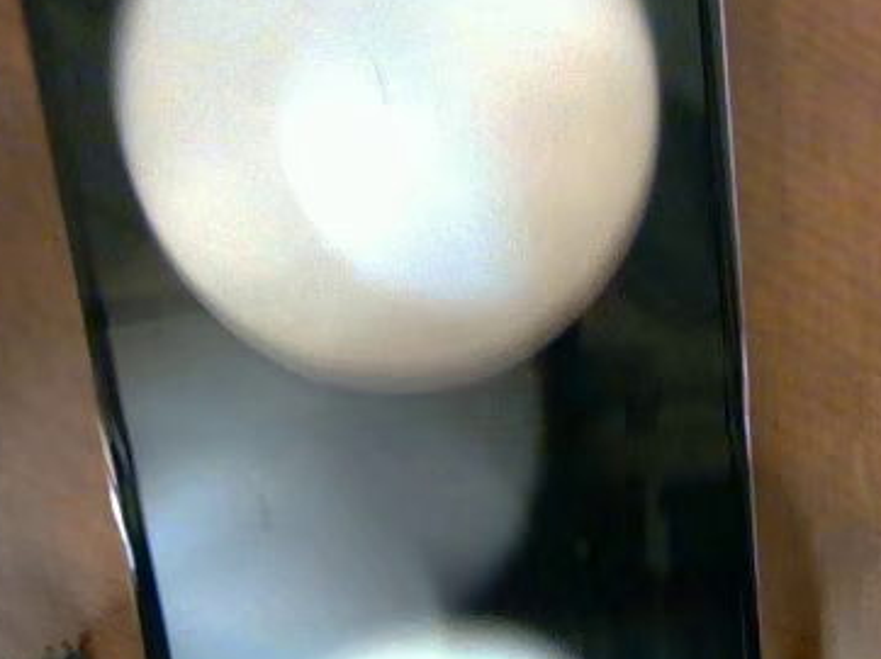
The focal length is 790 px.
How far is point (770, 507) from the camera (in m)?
0.098
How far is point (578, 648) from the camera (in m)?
0.091
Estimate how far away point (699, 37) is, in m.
0.082
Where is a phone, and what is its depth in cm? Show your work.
Position in the image: (522, 502)
Edges: (106, 440), (742, 405)
Size in the image = sqrt((742 - 106)**2 + (440 - 405)**2) = 637 px
Actual size ~ 7.1 cm
Depth = focal length * actual size / size in the image = 790 * 7.1 / 637 = 8.8 cm
